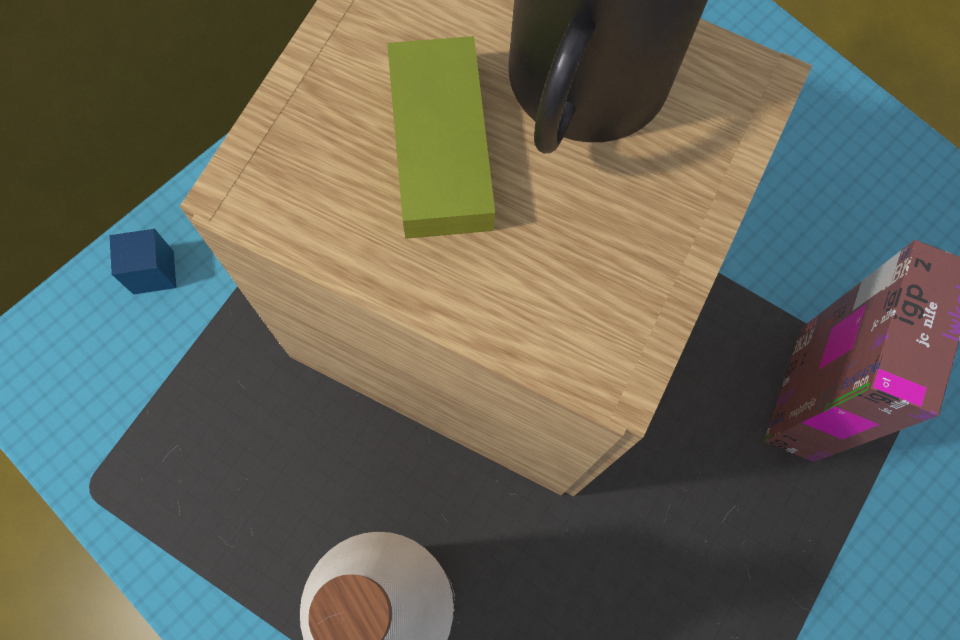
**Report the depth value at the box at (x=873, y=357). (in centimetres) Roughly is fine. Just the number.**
50

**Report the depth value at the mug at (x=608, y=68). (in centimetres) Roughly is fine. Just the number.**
38

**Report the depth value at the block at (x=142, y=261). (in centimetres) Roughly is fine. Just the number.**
64

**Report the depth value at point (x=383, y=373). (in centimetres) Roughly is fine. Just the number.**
54

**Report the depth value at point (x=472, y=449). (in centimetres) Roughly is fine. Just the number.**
65

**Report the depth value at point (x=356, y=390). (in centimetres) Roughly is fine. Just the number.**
66

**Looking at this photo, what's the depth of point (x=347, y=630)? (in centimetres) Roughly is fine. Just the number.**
33

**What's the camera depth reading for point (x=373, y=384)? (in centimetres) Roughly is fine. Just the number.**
60

